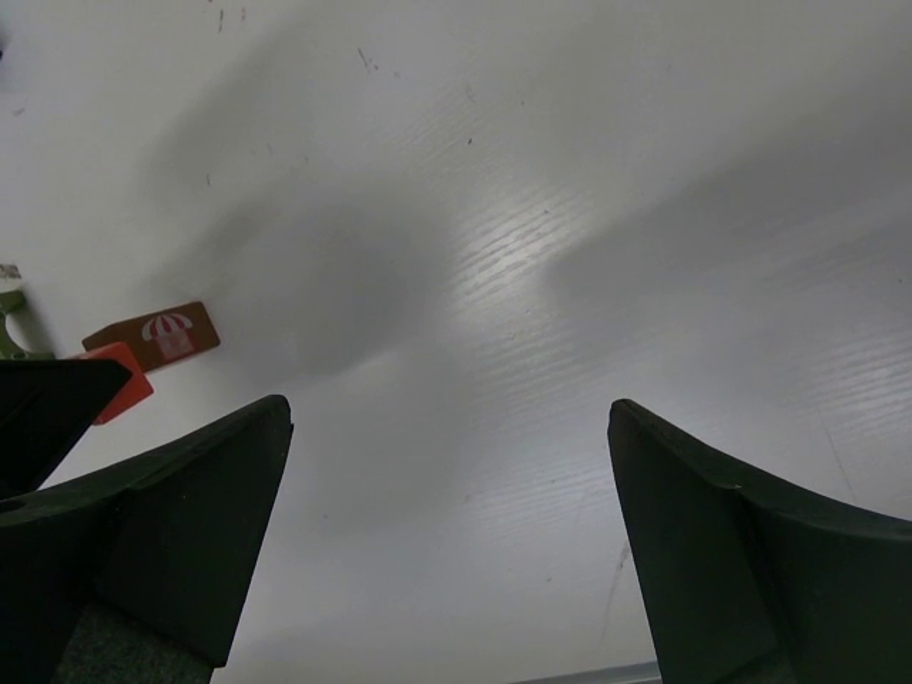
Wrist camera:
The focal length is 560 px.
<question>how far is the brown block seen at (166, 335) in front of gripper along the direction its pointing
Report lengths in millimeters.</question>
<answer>117 mm</answer>
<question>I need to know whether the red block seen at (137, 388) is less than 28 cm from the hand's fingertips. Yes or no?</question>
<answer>yes</answer>
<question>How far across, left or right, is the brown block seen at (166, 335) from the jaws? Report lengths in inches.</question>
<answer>left 6.4 in</answer>
